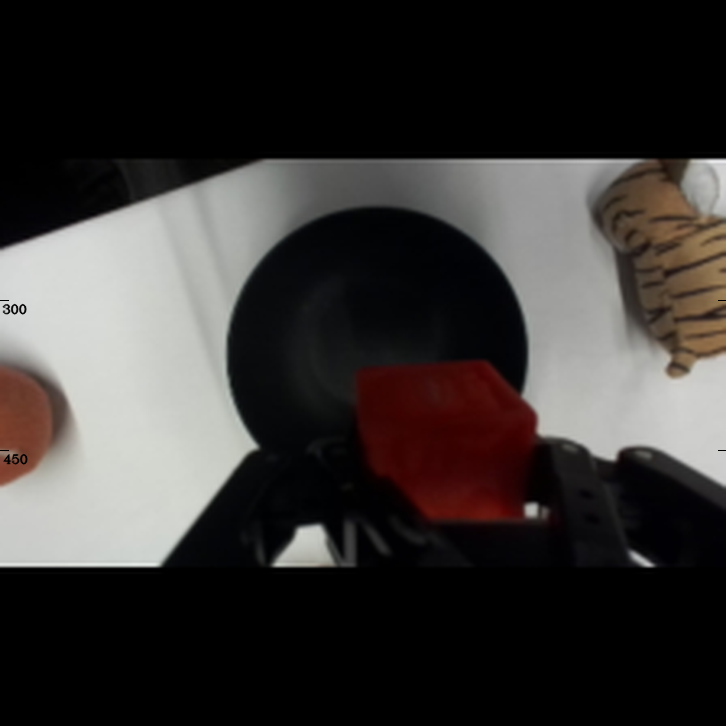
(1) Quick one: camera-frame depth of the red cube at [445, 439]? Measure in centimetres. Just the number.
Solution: 11.5
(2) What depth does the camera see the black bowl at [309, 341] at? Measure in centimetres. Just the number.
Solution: 28.7
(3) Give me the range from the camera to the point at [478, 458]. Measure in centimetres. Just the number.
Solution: 11.7
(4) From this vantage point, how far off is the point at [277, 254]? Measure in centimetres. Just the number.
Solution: 22.6
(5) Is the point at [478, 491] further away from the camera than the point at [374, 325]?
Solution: No
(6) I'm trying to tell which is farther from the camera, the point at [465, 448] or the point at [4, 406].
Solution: point at [4, 406]
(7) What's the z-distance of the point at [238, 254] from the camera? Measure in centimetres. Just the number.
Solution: 28.1
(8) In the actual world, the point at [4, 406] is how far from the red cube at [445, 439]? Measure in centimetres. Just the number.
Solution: 29.7
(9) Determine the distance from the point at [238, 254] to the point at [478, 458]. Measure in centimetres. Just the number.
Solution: 23.2
